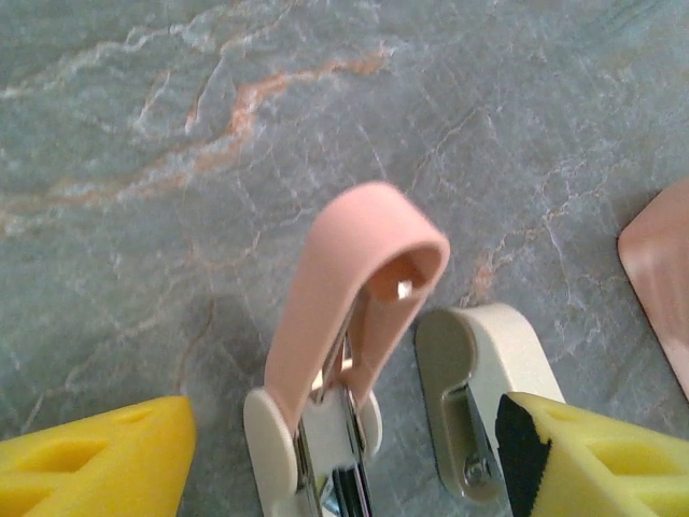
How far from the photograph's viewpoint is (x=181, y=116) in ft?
0.410

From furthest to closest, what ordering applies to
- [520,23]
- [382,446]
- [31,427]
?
[520,23] > [382,446] > [31,427]

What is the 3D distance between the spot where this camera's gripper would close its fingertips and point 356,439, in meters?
0.016

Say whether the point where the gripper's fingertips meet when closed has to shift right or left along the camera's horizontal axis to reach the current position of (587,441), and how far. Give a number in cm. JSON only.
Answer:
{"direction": "right", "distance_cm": 3.9}

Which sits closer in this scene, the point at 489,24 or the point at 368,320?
the point at 368,320

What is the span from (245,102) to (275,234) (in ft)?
0.146

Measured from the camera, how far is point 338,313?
7.0cm

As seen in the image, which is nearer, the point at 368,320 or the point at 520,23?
the point at 368,320

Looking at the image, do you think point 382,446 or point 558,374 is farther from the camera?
point 558,374

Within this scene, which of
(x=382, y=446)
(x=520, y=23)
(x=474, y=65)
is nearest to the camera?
(x=382, y=446)

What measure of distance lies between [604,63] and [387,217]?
31.9cm

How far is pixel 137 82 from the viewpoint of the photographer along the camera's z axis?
0.395 ft

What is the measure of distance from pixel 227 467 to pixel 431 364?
7.1 cm

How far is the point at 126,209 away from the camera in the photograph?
0.111 meters

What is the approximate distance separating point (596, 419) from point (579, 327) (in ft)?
0.487

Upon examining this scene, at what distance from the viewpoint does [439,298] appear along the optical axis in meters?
0.161

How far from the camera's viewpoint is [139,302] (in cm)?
10.8

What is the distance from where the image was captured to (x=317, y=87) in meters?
0.154

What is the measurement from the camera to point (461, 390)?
13.9 centimetres

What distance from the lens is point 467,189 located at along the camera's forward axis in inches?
7.32

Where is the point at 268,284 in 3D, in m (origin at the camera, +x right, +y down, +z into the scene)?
(-0.021, 0.008, 0.127)

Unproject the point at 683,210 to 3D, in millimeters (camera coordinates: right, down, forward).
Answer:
(183, -26, 223)

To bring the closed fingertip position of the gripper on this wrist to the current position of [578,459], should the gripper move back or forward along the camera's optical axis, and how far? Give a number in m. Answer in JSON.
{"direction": "back", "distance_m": 0.031}

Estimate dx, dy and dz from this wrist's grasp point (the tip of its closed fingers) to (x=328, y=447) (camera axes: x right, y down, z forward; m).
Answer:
(-0.004, 0.011, 0.009)

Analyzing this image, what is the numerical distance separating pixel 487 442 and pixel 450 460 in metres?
0.014

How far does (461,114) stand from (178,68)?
12.6cm

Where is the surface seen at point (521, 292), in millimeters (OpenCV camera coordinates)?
(81, 15, 188)
